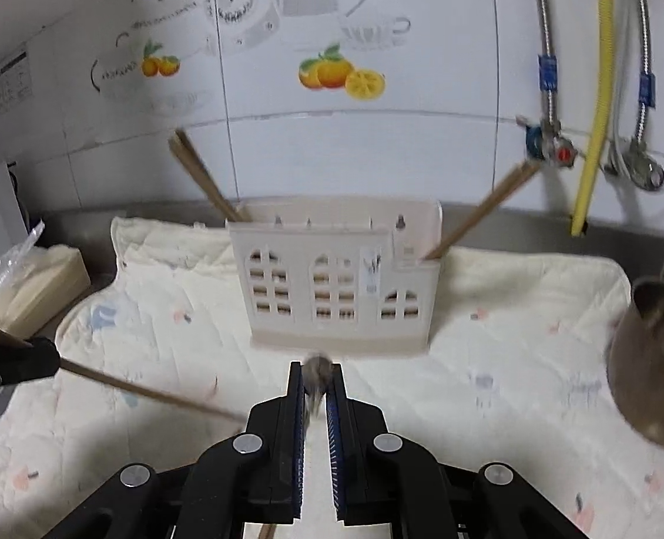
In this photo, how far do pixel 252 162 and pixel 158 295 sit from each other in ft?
0.73

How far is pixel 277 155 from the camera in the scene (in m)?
0.44

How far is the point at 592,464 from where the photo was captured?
21.6cm

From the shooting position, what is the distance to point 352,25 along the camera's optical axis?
34.4cm

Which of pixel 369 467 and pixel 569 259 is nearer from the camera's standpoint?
pixel 369 467

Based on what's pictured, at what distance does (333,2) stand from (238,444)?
0.43 m

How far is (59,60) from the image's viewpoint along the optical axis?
39.7cm

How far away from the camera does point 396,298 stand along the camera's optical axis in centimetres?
33.1

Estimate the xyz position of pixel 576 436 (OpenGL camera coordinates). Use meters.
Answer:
(0.224, -0.146, -0.245)

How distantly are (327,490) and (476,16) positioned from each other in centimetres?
48.5

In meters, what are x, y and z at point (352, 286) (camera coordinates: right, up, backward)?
(0.019, -0.016, -0.326)

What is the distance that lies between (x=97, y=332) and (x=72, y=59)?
17.34 inches

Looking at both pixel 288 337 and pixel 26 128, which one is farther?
pixel 26 128

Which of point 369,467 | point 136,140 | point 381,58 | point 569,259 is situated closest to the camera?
point 369,467

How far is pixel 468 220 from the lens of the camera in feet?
0.89

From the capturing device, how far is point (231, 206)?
0.30 metres

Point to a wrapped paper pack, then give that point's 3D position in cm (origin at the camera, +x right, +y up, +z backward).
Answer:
(30,284), at (-47.3, -1.8, -42.4)

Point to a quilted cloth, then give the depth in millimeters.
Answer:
[517, 354], 350 millimeters

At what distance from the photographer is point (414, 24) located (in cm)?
33.1

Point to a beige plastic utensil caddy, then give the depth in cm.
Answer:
(335,284), 32.7 cm
